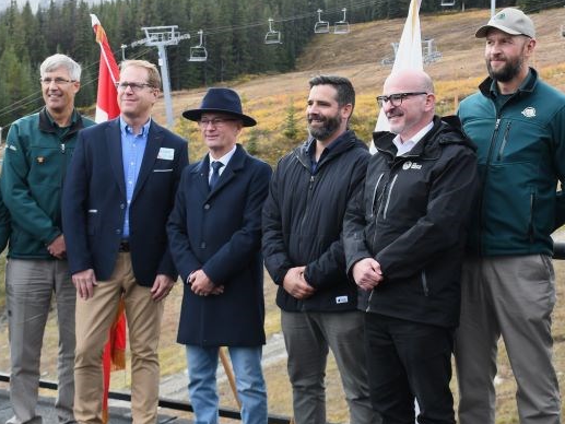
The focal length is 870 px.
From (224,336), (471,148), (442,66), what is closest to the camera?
(471,148)

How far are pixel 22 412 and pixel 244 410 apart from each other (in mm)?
1289

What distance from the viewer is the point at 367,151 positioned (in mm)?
4125

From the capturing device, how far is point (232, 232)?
4463 millimetres

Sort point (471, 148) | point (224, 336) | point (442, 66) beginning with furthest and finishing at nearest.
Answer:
1. point (442, 66)
2. point (224, 336)
3. point (471, 148)

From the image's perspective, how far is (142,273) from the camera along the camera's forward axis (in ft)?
15.3

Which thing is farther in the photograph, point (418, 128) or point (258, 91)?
point (258, 91)

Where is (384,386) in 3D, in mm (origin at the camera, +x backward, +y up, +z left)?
(-3827, -758, -444)

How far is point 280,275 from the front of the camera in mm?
4140

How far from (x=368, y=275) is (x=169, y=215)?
4.58ft

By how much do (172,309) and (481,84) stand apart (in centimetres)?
1659

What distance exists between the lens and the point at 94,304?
469 centimetres

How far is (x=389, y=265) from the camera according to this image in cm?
360

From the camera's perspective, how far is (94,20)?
6.14 m

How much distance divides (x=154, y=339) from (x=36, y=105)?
78503 mm

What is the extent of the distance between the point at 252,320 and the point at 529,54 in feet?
6.14

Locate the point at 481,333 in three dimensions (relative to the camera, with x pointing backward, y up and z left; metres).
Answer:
(-3.85, -0.54, -0.88)

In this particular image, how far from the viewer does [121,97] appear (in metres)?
4.63

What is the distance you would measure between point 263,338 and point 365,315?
790mm

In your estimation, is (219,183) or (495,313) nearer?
(495,313)

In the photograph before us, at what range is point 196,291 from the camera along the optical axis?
14.5 ft

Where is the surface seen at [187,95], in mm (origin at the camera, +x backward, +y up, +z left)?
(-73105, 9729, 7911)

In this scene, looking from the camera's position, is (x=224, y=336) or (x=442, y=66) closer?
(x=224, y=336)
